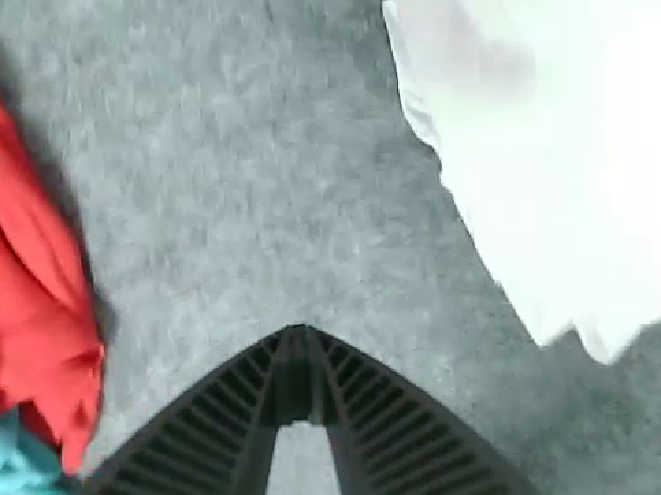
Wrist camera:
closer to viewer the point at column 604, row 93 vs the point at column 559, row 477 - the point at column 604, row 93
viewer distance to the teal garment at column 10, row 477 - 233 mm
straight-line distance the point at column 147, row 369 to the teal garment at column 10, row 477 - 60 mm
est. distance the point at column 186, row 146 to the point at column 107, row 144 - 30 mm
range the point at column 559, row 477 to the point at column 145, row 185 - 196 mm
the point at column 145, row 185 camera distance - 238 mm
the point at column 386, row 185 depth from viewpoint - 231 mm
